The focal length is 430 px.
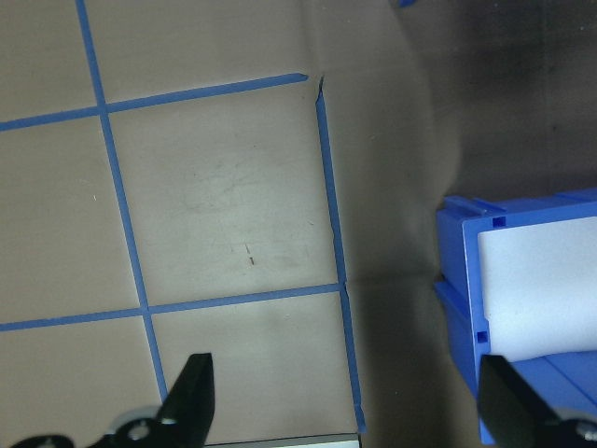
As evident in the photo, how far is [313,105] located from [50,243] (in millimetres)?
318

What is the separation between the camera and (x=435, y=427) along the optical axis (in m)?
0.48

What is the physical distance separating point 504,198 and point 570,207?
0.10 meters

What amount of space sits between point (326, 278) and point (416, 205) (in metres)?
0.12

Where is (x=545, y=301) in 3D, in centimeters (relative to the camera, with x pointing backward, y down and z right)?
(-42.3, 7.6, 23.8)

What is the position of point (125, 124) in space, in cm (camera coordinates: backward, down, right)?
(-44.1, -10.2, -18.1)

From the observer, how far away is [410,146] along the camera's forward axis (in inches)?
16.95

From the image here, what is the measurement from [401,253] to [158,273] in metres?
0.26

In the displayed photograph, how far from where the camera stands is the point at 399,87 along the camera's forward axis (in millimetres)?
422

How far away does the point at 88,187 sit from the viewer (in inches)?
17.88

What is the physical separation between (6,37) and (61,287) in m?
0.26

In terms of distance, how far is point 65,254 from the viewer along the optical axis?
46.8 cm

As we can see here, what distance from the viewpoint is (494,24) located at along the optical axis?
40.7cm

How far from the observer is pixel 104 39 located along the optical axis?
1.403 feet

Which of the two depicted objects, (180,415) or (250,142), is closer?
(180,415)

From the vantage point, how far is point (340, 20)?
16.29 inches

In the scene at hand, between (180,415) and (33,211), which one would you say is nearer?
(180,415)

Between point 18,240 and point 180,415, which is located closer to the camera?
point 180,415

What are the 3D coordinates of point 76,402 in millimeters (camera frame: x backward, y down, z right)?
(-499, 207, -261)

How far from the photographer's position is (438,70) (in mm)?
417

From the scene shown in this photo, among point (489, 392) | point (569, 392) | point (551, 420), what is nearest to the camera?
point (551, 420)

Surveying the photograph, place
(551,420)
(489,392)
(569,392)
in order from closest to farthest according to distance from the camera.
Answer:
1. (551,420)
2. (489,392)
3. (569,392)

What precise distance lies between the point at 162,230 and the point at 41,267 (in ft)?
0.47
